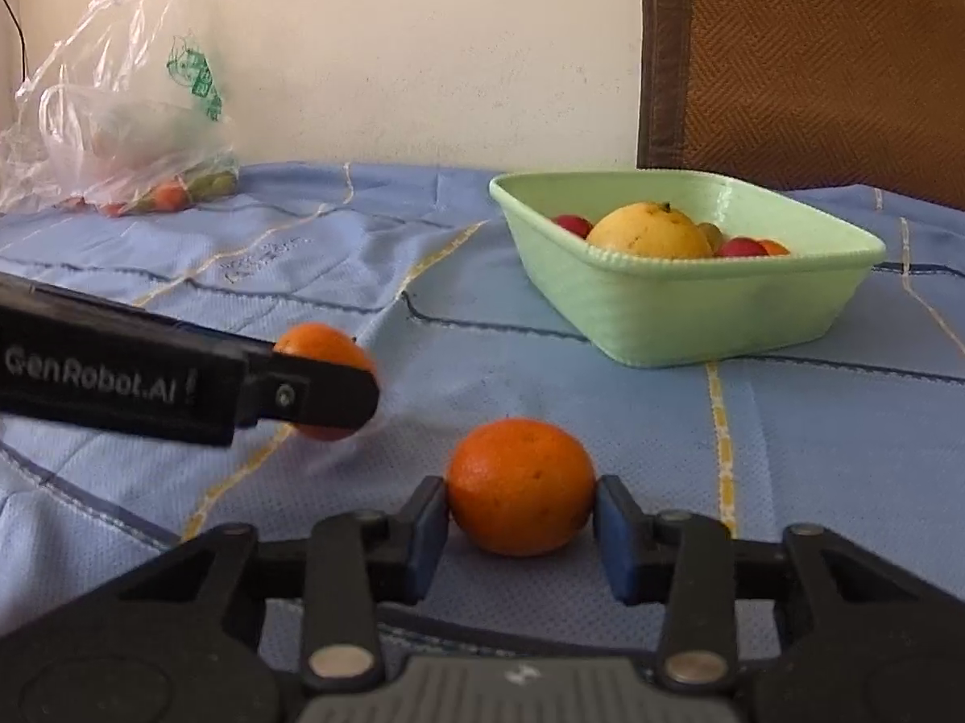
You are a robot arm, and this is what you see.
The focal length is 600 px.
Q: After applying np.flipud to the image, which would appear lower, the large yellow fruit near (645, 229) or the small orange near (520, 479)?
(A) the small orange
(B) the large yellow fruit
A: B
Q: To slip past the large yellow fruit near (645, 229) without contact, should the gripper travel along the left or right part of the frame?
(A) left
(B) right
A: A
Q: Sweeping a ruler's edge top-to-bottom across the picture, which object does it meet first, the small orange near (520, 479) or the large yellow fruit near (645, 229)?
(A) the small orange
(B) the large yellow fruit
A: B
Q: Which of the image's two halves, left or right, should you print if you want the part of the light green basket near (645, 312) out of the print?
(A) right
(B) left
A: B
